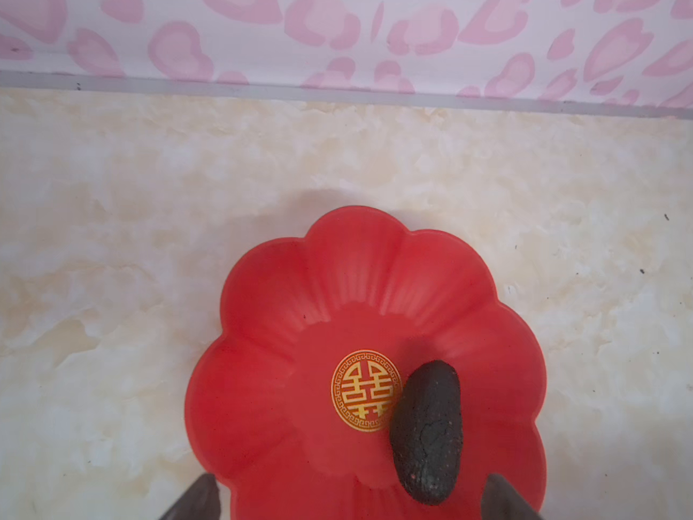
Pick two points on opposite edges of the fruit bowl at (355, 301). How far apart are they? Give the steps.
True size ≈ 24.3 cm
Edge pixels: (185, 408), (540, 408)
Size in the image = 540 - 185 = 355 px
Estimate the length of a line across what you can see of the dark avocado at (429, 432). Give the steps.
True size ≈ 5.0 cm
Edge pixels: (390, 432), (462, 432)
Size in the image = 462 - 390 = 72 px
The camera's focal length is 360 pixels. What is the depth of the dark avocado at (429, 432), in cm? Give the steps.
Distance from the camera = focal length × true size / size in the image = 360 × 5.0 / 72 = 25.0 cm
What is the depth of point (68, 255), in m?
0.281
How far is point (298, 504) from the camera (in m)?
0.237
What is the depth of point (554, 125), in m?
0.447
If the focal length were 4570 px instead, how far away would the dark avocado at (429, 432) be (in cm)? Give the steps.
Distance from the camera = focal length × true size / size in the image = 4570 × 5.0 / 72 = 317.4 cm
